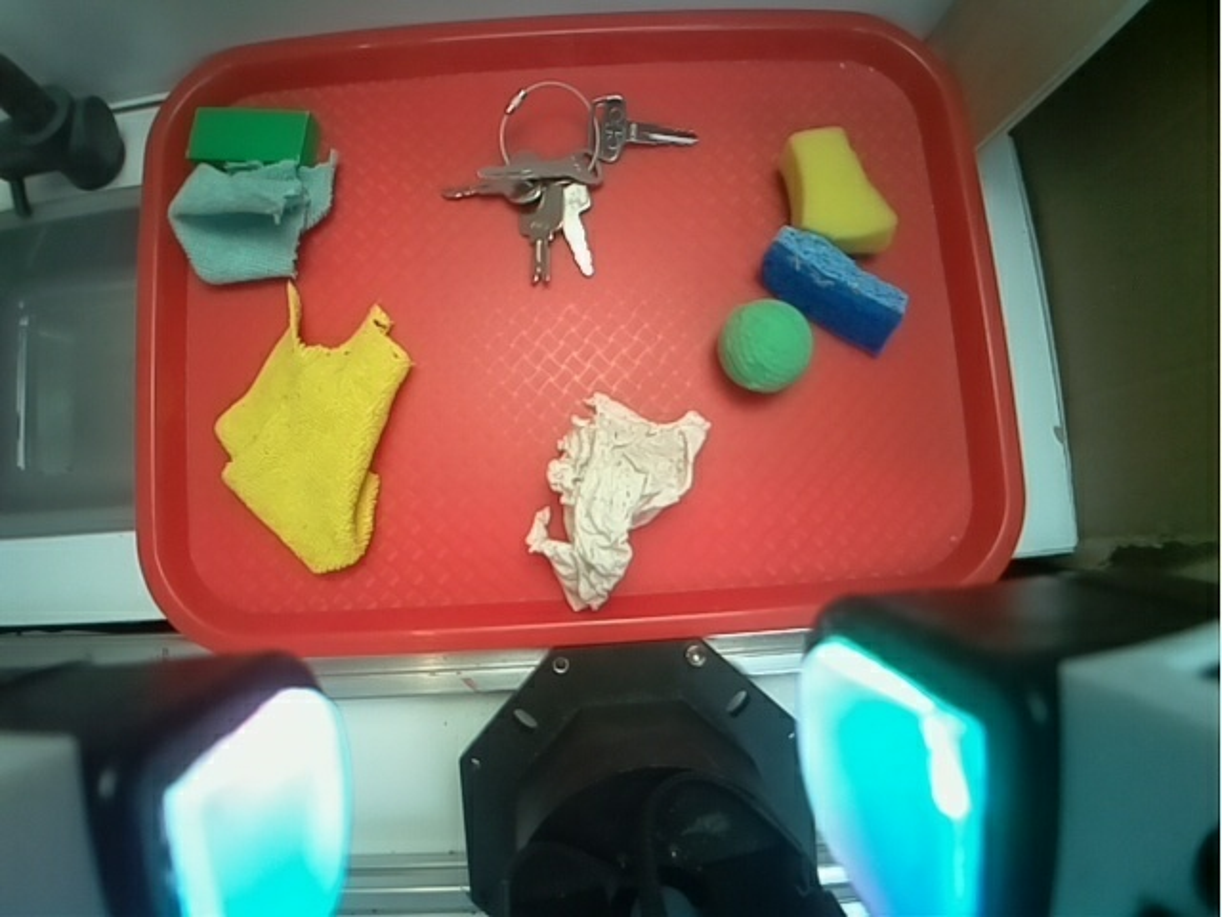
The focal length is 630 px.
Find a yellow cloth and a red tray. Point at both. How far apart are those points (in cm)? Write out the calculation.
Yellow cloth: at (298, 438), depth ≈ 28.7 cm
Red tray: at (867, 478), depth ≈ 29.7 cm
Offset across the image ≈ 26.7 cm
Depth offset = 29.7 - 28.7 = 1.0 cm
Distance = √(offset across the image² + depth offset²) = √(26.7² + 1.0²) = 26.7 cm
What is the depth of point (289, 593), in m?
0.289
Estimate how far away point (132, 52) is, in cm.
29.8
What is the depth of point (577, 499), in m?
0.266
